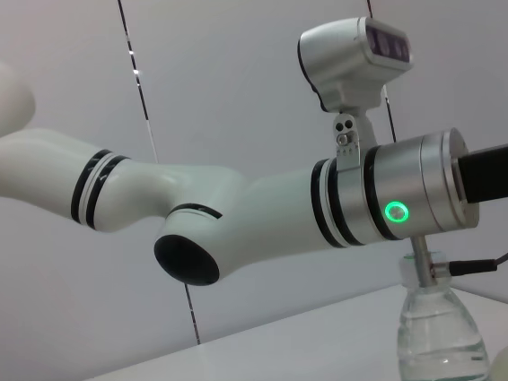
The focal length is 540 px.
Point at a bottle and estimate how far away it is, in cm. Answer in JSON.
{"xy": [442, 357], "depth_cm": 36.2}
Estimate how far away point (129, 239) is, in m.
0.843
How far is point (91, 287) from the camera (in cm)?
83.0
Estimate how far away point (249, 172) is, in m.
0.881
